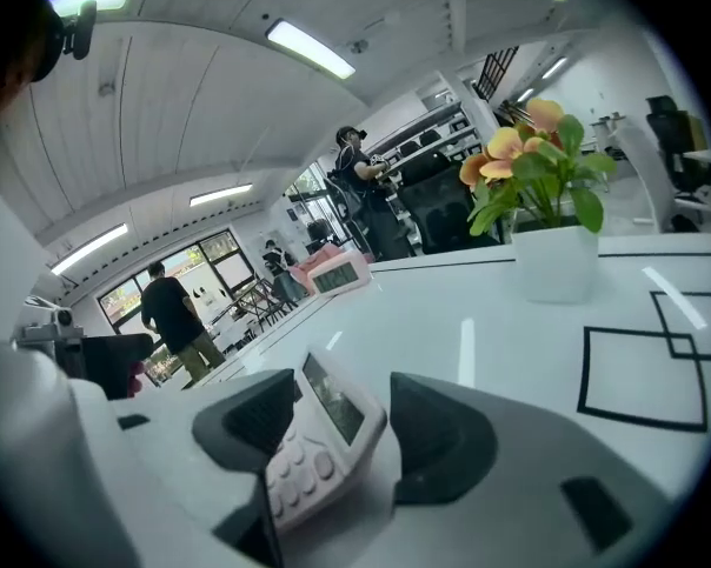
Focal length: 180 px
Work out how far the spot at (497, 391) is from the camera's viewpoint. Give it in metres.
The spot at (497, 391) appears at a camera distance of 0.08 m.
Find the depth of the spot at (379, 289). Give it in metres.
The depth of the spot at (379, 289) is 0.32 m.
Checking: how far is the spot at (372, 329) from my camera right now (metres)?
From the viewpoint of this photo, the spot at (372, 329) is 0.22 m away.
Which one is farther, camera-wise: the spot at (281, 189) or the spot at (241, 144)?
Of the spot at (281, 189) and the spot at (241, 144), the camera is farther from the spot at (281, 189).
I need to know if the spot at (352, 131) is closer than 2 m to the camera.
yep
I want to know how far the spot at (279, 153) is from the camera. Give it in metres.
The spot at (279, 153) is at a depth of 2.81 m.
